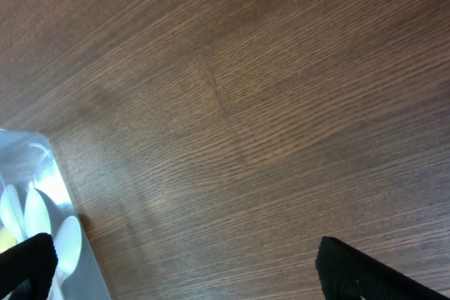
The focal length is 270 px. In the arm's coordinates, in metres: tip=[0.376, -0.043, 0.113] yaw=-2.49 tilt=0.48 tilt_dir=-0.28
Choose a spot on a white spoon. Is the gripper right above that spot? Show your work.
White spoon: pixel (37, 216)
Going straight down, the gripper lands at: (233, 186)
Error right in the image ≈ -0.197 m
Error up in the image ≈ -0.044 m
Image right, in the arm's axes = (cos(yaw), sin(yaw)) = (cos(-2.49), sin(-2.49)) = (-0.795, -0.606)
Image up, in the arm's axes = (-sin(yaw), cos(yaw)) = (0.606, -0.795)
Move = error right × image right + error up × image up = -0.197 × (-0.795, -0.606) + (-0.044) × (0.606, -0.795) = (0.130, 0.154) m
New position = tip + move = (0.376, -0.043) + (0.130, 0.154) = (0.506, 0.111) m
Length of the move = √(0.130² + 0.154²) = 0.202 m
Lined up (within 0.02 m)? 0.202 ≥ 0.02, so no
